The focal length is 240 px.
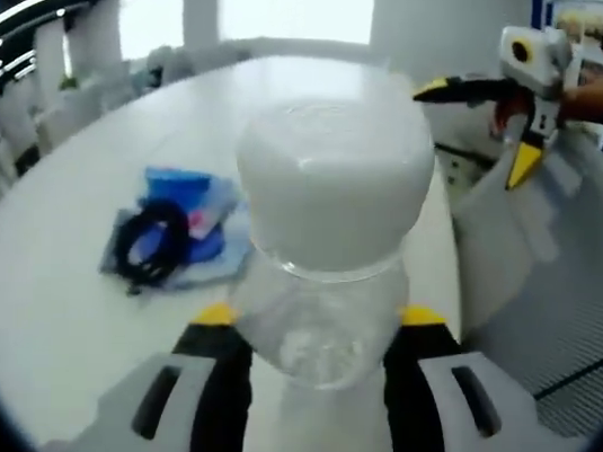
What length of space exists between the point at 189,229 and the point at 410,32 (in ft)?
7.82

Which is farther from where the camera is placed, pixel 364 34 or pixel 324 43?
pixel 324 43

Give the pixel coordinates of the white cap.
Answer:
(335, 187)

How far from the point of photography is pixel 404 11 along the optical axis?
52.84 inches

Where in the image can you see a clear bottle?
(326, 277)

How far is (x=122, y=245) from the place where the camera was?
0.746 ft

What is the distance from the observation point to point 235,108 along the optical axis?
23.58 inches

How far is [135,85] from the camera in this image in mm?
1806

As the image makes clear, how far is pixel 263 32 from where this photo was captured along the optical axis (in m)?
1.97

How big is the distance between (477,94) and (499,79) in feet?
0.13

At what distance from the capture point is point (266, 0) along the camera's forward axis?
1.68 metres

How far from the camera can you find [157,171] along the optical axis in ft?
0.90

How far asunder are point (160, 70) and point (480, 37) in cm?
318.4

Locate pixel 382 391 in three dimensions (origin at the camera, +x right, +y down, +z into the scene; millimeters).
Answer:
(65, 141, 157)

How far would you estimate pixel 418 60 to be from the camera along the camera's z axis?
1613mm

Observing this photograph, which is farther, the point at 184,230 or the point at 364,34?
the point at 364,34

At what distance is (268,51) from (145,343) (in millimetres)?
2795

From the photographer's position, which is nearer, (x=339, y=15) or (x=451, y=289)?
(x=451, y=289)

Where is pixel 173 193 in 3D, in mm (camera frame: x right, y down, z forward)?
(-162, -38, 269)
